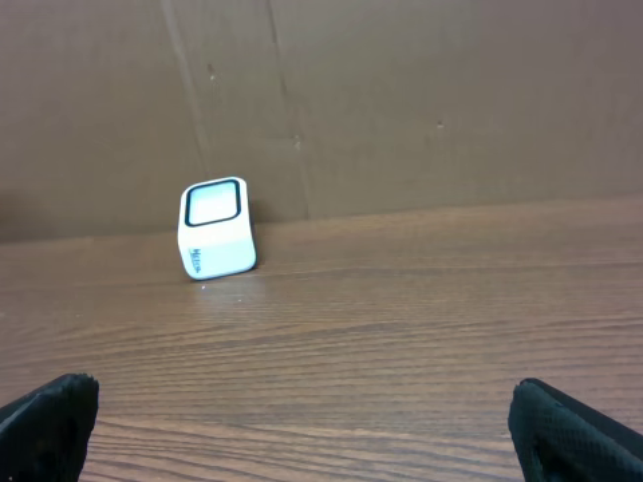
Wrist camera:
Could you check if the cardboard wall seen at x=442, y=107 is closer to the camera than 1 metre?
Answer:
Yes.
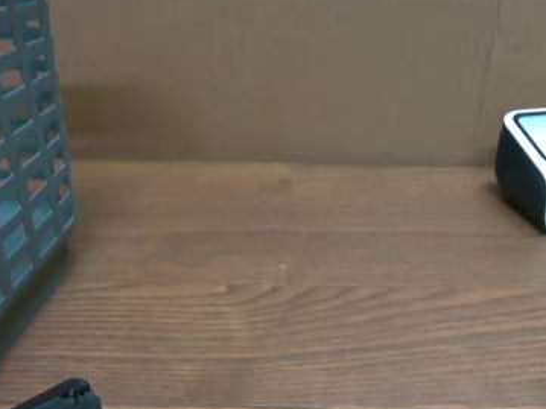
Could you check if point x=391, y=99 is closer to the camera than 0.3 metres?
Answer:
No.
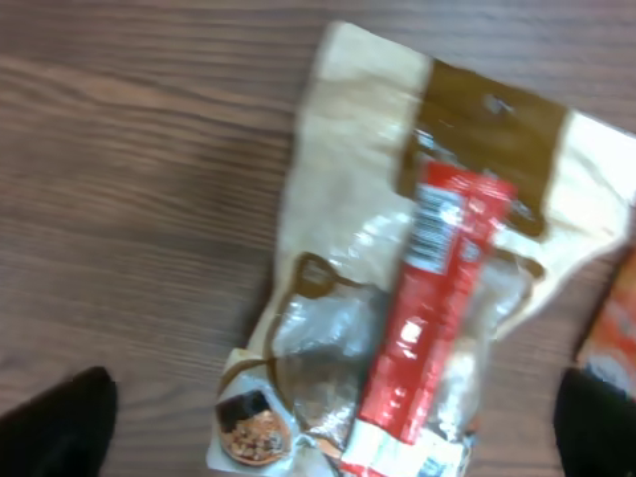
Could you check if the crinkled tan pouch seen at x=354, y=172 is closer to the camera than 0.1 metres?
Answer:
No.
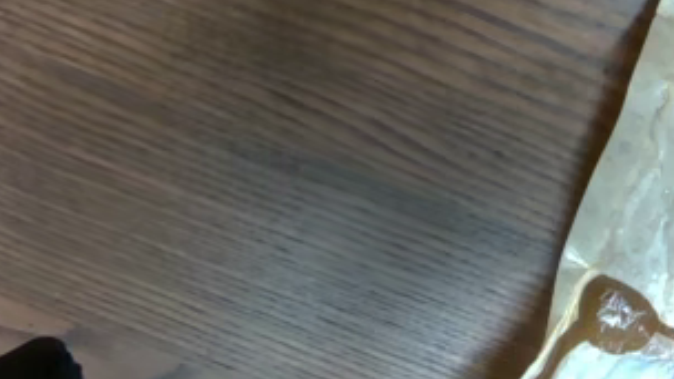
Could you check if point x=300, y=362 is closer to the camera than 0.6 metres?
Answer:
Yes.
